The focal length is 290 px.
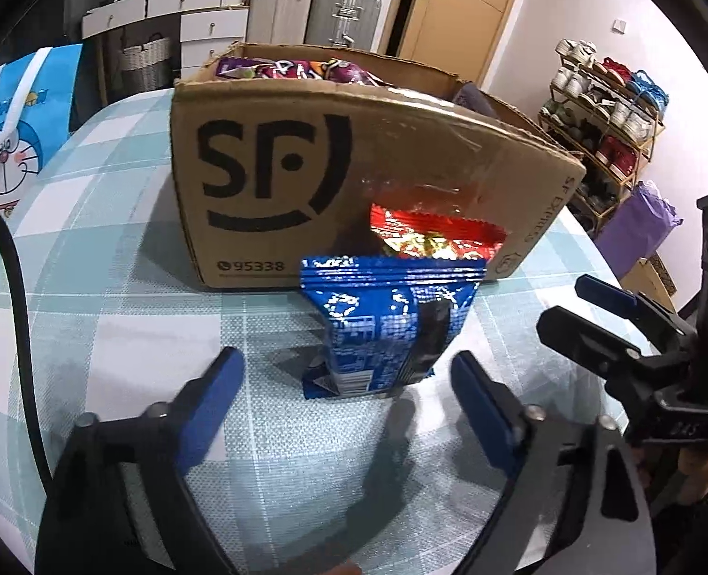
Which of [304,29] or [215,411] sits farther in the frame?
[304,29]

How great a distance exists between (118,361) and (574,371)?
365mm

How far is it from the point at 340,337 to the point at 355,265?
0.03 metres

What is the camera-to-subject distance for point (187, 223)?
0.406 ft

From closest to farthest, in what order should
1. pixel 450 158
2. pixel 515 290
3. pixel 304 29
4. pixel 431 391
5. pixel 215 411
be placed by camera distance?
pixel 215 411 → pixel 450 158 → pixel 431 391 → pixel 515 290 → pixel 304 29

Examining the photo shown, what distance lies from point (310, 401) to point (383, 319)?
0.07m

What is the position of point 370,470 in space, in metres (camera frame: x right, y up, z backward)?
(0.010, -0.101, -0.136)

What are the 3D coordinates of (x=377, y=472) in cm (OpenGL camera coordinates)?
(1.4, -10.3, -13.7)

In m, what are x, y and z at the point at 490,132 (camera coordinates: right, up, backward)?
(0.065, 0.072, -0.112)

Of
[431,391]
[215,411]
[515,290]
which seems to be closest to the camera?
[215,411]

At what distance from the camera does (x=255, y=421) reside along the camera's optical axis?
138 mm

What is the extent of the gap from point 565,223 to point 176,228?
0.53 metres

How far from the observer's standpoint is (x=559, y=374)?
0.20 metres

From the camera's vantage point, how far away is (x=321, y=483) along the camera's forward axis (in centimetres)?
12.7

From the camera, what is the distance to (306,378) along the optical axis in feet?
0.52

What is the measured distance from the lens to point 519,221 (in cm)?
17.0

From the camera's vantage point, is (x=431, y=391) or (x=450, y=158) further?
(x=431, y=391)

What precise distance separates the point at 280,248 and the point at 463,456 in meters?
0.17

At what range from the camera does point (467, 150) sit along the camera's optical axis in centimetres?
11.7

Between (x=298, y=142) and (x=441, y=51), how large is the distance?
9.264ft

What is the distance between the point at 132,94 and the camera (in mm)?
1214

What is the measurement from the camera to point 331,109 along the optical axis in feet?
0.31
